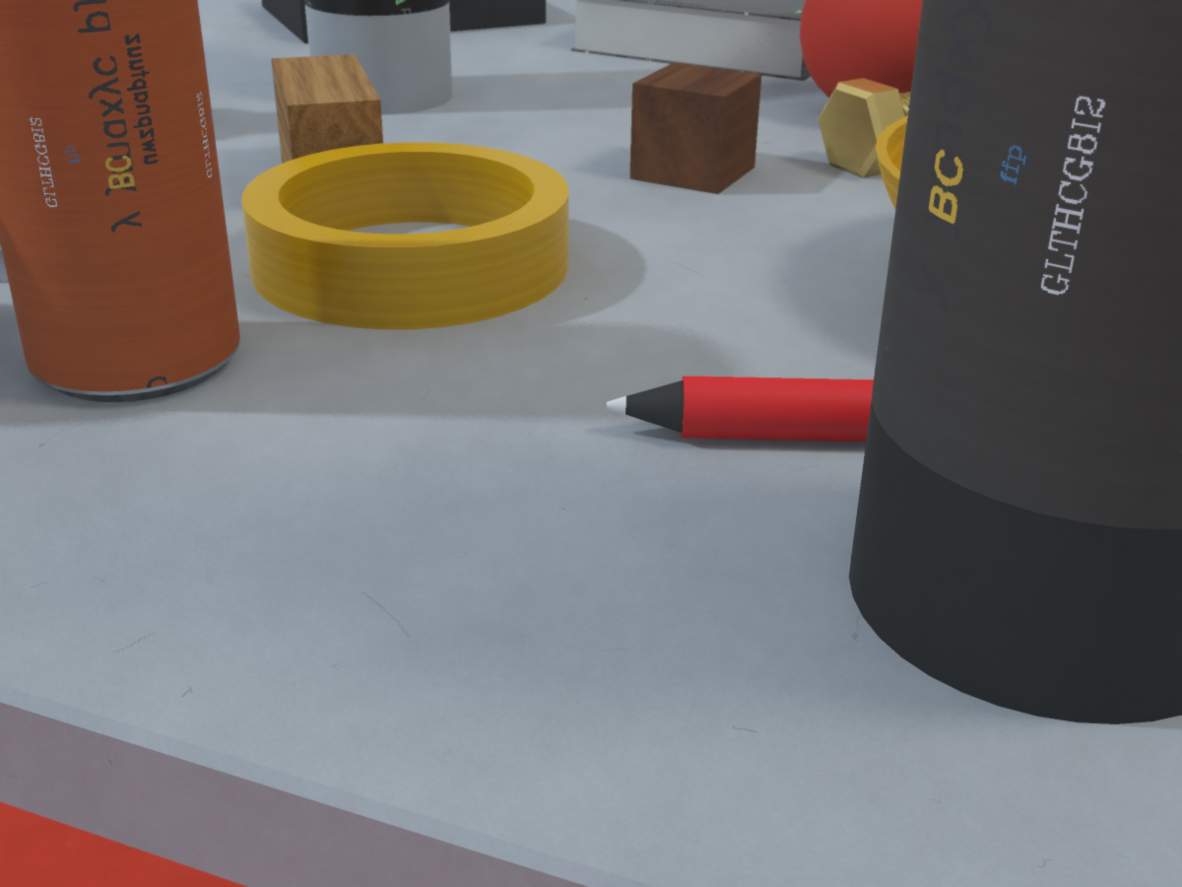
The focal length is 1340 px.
**The point at (965, 567) vs the block at pixel (694, 126): is the first one farther from the camera?**
no

**What depth would a depth sensor at the camera report for the point at (151, 735)? Answer in a sentence.**
It's about 22.6 cm away.

**In three-dimensional space, how far apart are the point at (965, 567) and the block at pixel (694, 126)? Answer in a sentence.**
I'd say 27.4 cm.

**Between the point at (763, 24) and the point at (608, 807), which is at greater depth? Answer in a sentence.**
I think the point at (763, 24).

**What depth would a depth sensor at the camera report for the point at (976, 636)? Tell me briefly.**
23.1 cm.

**Out of the point at (472, 78) and the point at (687, 472), which is closer in? Tell me briefly.**
Closer: the point at (687, 472)

**how far is the point at (151, 735) from the point at (763, 24) in real life
Tell me briefly.**
Somewhere around 48.2 cm.

